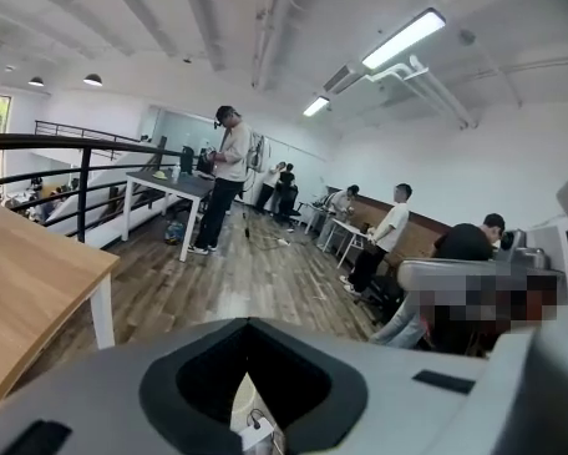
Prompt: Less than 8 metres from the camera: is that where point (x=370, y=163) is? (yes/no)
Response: yes

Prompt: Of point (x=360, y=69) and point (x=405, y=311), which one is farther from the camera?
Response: I think point (x=360, y=69).

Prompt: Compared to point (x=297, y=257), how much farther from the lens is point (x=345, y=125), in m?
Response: Approximately 1.65 metres.

